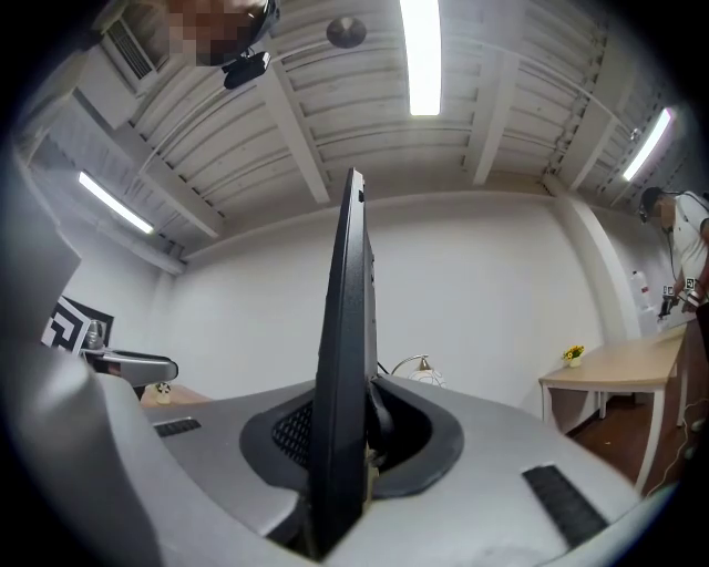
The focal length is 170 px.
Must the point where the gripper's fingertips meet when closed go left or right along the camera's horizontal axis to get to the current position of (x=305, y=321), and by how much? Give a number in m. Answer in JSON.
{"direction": "left", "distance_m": 0.434}

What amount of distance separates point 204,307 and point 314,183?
2.01 meters

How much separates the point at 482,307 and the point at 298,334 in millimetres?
1526

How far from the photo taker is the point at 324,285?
146.8 centimetres

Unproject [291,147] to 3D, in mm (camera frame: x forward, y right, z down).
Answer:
(1111, -539, -1141)

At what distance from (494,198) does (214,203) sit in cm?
354.0

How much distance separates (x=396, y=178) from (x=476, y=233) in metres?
1.04

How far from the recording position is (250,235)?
1893 millimetres

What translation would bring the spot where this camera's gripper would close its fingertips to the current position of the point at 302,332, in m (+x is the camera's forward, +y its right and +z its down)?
(1.242, -0.447, 0.352)

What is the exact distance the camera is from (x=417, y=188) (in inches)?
61.94

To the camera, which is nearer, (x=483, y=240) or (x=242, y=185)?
(x=483, y=240)

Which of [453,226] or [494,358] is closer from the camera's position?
[494,358]

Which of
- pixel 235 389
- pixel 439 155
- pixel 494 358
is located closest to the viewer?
pixel 494 358

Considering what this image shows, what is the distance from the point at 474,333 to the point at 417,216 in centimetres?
119.1

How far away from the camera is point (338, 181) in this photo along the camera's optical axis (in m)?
1.76

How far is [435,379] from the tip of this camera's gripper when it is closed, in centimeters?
46.1

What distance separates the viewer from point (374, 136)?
52.02 inches

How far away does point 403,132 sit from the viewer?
1274 mm

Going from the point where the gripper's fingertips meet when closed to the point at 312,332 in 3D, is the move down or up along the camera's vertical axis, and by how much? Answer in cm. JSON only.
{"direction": "down", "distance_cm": 34.4}

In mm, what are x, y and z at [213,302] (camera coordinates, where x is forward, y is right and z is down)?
(1682, -1763, 221)

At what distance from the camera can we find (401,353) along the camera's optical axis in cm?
115.0

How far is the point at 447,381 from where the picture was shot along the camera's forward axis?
3.321 ft

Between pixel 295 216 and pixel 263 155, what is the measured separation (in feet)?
2.48

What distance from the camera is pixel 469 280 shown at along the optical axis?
48.77 inches

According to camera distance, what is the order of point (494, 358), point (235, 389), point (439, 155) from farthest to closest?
point (439, 155) → point (235, 389) → point (494, 358)

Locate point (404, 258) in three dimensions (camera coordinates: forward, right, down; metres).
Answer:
(1.418, 0.420, -0.230)

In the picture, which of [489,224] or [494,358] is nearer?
[494,358]
